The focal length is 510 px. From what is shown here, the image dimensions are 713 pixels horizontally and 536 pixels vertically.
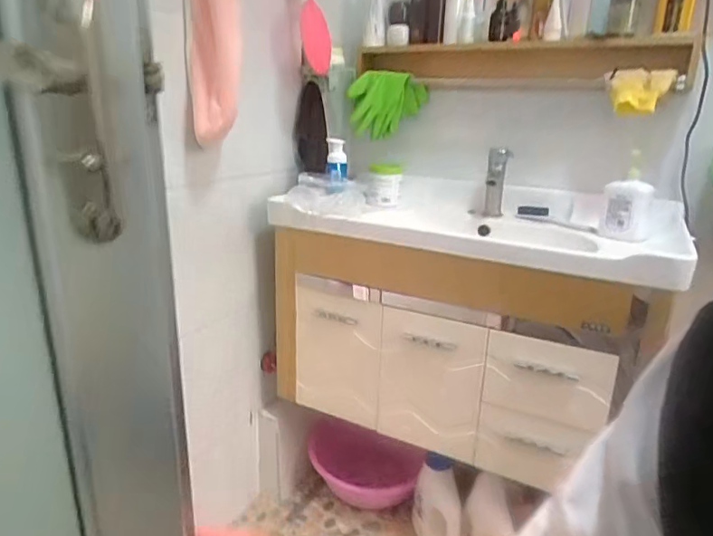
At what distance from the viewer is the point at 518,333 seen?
914 millimetres

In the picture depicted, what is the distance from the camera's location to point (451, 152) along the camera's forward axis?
1244 millimetres

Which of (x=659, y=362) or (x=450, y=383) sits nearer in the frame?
(x=659, y=362)

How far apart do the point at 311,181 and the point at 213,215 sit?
0.724ft

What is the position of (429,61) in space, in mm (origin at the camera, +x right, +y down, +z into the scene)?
(177, -501, 1251)

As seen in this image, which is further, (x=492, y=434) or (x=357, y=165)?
(x=357, y=165)

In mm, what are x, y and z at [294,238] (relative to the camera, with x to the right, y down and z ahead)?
(-153, -73, 1269)

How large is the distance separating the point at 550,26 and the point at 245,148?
712 mm

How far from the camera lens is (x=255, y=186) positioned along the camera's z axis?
115.2 cm

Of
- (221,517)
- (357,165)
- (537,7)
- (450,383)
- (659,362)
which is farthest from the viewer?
(357,165)

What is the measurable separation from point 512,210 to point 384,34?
55.0 cm

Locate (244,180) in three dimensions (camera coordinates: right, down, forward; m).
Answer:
(-0.242, -0.189, 1.116)

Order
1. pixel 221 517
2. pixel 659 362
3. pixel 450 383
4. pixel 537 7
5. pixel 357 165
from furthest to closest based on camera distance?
pixel 357 165
pixel 221 517
pixel 537 7
pixel 450 383
pixel 659 362

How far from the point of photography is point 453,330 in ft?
3.198

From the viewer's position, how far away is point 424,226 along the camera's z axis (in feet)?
4.441

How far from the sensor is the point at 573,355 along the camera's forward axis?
87.4 cm

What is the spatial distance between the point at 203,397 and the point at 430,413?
1.772ft

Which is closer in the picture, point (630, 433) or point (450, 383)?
point (630, 433)

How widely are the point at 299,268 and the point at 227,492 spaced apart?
58.7 centimetres

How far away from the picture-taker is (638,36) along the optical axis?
106.3 centimetres

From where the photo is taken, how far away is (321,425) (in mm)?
1387

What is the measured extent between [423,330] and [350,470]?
596 mm

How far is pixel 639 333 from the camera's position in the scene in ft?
2.744
